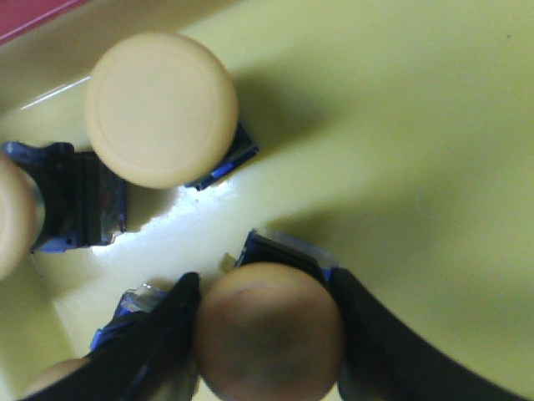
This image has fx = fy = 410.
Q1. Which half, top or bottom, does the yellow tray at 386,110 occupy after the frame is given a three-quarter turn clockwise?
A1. top

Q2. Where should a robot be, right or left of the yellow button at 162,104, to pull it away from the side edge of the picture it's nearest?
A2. right

